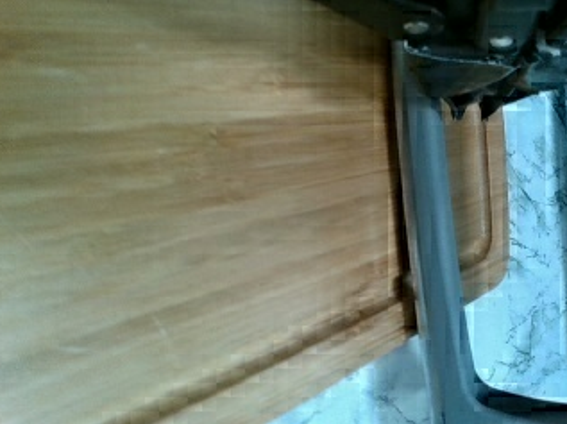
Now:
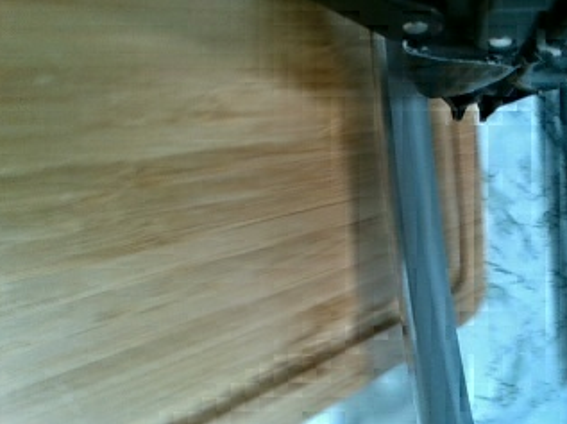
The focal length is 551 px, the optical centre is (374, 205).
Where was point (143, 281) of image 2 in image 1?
[225, 232]
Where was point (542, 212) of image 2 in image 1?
[554, 191]
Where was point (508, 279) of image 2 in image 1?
[524, 253]
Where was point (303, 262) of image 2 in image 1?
[354, 223]
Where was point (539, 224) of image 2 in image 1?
[551, 202]
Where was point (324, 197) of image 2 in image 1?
[372, 164]
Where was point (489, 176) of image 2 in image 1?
[508, 154]
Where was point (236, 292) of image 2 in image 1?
[300, 247]
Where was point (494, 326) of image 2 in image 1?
[512, 296]
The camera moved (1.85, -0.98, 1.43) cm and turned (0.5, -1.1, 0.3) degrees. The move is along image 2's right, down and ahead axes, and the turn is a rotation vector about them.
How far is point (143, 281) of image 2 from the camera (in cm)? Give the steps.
Match in image 1: (225, 232)
Lens distortion: small
With the camera's turn undone = (225, 232) rotated by (-0.5, 1.1, -0.3) degrees = (236, 237)
Parallax in x = 236 − 143 = 93 px
Pixels from centre = 236 − 374 = -138 px
Depth = (focal length × move right − pixels from centre × move ahead) ÷ parallax = (551 × 1.85 − (-138) × 1.43) ÷ 93 = (1019.35 − (-197.34)) ÷ 93 = 1216.69 ÷ 93 = 13.1 cm
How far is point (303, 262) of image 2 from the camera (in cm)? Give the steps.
Match in image 1: (354, 223)
Lens distortion: small
With the camera's turn undone = (354, 223) rotated by (-0.5, 1.1, -0.3) degrees = (365, 228)
Parallax in x = 365 − 303 = 62 px
Pixels from centre = 365 − 374 = -9 px
Depth = (focal length × move right − pixels from centre × move ahead) ÷ parallax = (551 × 1.85 − (-9) × 1.43) ÷ 62 = (1019.35 − (-12.87)) ÷ 62 = 1032.22 ÷ 62 = 16.6 cm
